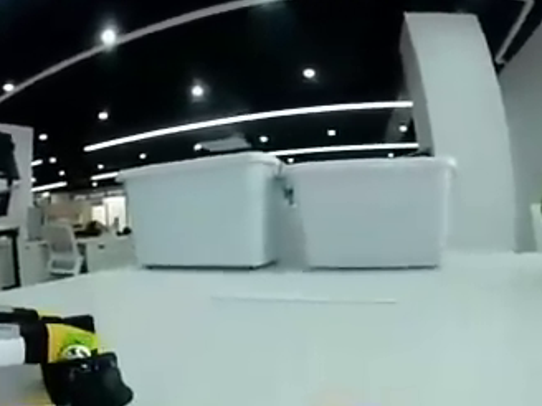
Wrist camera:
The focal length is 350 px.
Question: Determine whether the surface at (199,12) is positioned at a distance of less than 600 centimetres from the camera. (Y/N)
Answer: Y.

Question: Which is farther from the spot the photo was taken from, the surface at (190,268) or the surface at (96,66)?
Answer: The surface at (96,66).

Question: How far is it from the surface at (190,268) over to the surface at (379,387)? (Unit: cm) Roughly is fine. Write numbers in words.
Answer: Seventy-two centimetres.

Question: Which one is deeper in the image, the surface at (111,155) or the surface at (27,278)?
Answer: The surface at (111,155).

Question: Which sits in front relative to the camera, the surface at (182,330) or the surface at (379,387)?
Answer: The surface at (379,387).

Question: Determine the distance from the surface at (27,278) to the surface at (111,155). (Unit: cm) Roughly is fine. Write numbers in words.
Answer: Two hundred seventy-four centimetres.

